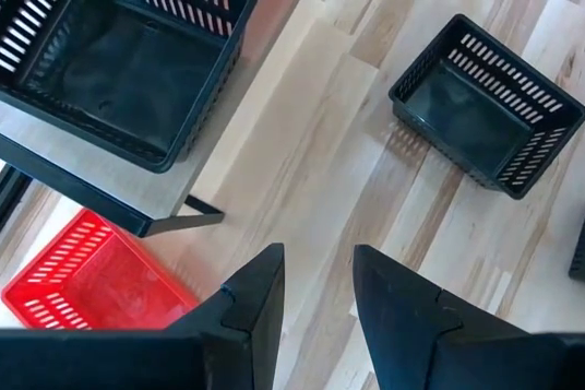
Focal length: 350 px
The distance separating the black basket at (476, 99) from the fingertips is 35.9cm.
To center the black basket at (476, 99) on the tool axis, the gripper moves 19.0cm to the right and 2.7cm up.
